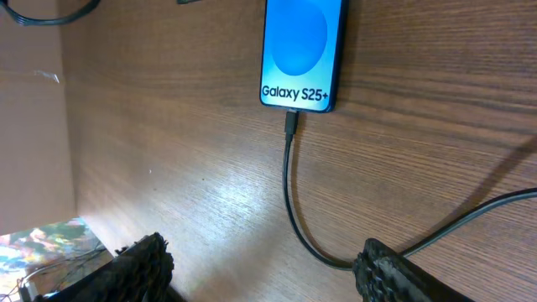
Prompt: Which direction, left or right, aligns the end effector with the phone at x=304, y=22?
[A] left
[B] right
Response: B

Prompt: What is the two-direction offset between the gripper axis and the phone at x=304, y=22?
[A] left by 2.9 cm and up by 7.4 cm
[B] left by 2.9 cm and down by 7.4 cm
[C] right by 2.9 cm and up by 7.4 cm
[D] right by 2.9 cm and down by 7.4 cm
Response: C

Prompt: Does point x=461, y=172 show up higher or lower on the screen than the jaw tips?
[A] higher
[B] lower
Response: A

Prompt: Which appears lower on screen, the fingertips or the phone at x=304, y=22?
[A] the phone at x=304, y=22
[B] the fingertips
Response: B

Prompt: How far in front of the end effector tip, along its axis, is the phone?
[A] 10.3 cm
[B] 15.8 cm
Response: B

